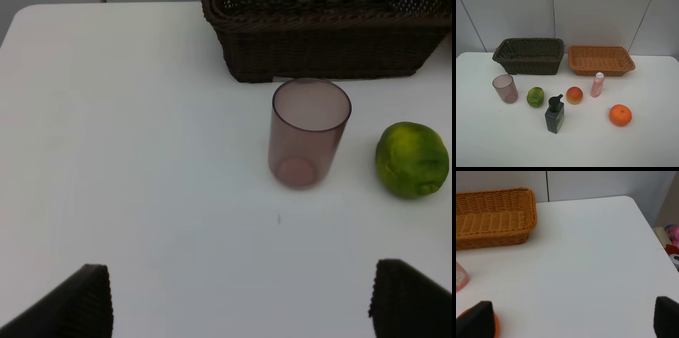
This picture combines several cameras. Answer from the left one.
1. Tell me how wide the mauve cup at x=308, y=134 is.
Around 6.4 cm.
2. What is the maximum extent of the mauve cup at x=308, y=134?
Around 10.8 cm.
